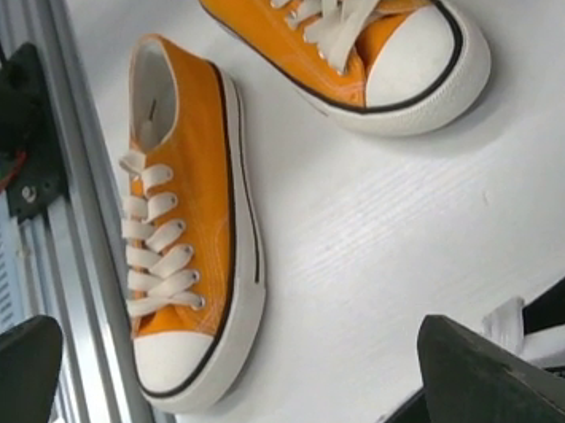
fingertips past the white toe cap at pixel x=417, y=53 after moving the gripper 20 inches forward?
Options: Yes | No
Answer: Yes
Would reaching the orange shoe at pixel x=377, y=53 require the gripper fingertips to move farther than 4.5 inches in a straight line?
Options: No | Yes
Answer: Yes
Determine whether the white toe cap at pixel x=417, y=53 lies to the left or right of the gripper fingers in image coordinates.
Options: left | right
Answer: right
